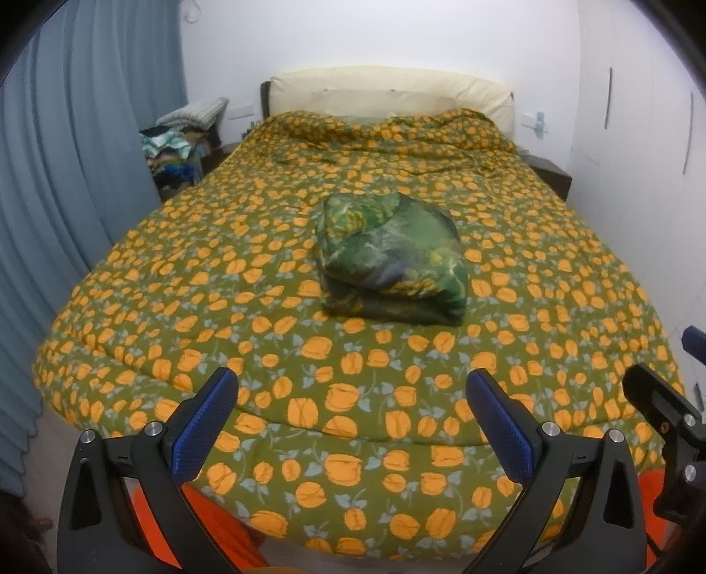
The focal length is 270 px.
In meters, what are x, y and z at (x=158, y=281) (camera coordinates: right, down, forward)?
(-0.465, -0.035, 0.544)

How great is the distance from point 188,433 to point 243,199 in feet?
2.933

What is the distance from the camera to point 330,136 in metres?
1.148

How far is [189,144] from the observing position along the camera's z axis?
1426 mm

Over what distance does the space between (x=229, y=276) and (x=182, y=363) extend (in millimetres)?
220

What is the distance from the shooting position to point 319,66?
1430 mm

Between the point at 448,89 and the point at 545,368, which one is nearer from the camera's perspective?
the point at 545,368

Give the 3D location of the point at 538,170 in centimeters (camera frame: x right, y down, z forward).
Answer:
(111.3, -74.6, 121.6)

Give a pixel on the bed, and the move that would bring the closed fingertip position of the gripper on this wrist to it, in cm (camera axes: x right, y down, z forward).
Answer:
[132,309], offset (-49.5, -0.5, 34.4)

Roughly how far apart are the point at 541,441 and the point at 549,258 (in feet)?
2.200

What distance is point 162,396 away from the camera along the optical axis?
0.330 meters

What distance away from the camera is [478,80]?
4.076ft

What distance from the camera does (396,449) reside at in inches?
12.07

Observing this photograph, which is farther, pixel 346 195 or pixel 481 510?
pixel 346 195

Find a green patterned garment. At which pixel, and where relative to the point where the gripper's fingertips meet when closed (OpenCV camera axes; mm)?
(393,255), offset (64, -96, 278)

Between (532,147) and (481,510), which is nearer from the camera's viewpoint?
(481,510)

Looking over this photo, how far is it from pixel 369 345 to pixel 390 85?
177.0 centimetres

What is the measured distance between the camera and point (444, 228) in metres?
0.474

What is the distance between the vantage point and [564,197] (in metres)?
1.319

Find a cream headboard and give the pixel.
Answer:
(388, 92)
